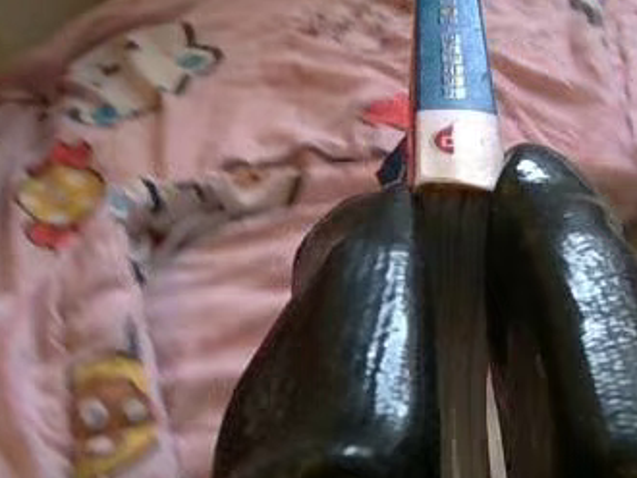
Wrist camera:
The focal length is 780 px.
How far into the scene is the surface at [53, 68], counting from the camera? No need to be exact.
874 millimetres
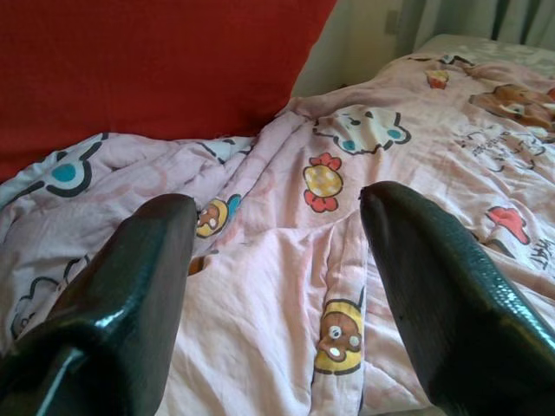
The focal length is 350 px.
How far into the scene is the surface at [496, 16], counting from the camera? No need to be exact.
1135 millimetres
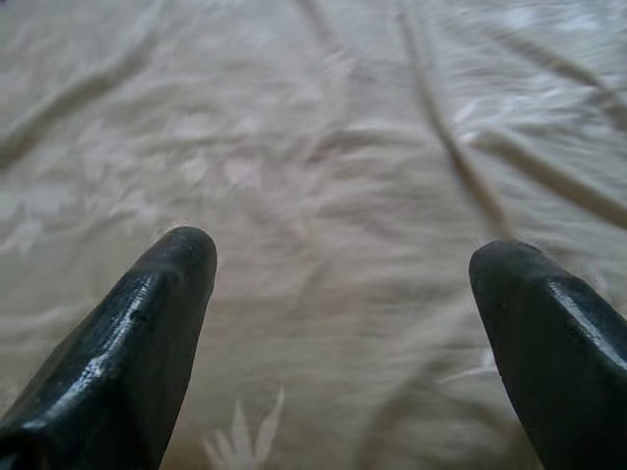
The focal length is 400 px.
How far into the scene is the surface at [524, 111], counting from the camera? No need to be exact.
379 millimetres
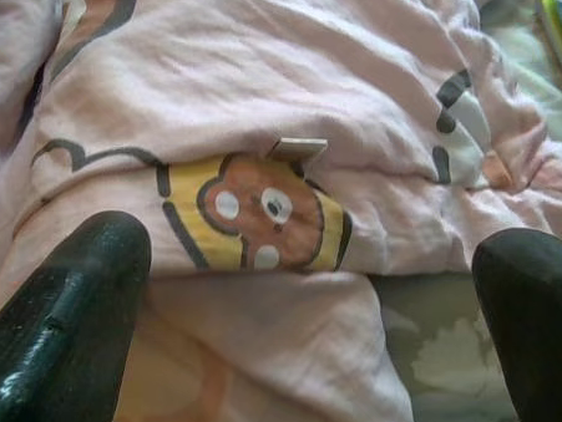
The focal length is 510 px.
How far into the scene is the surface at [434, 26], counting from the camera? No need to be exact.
271 millimetres
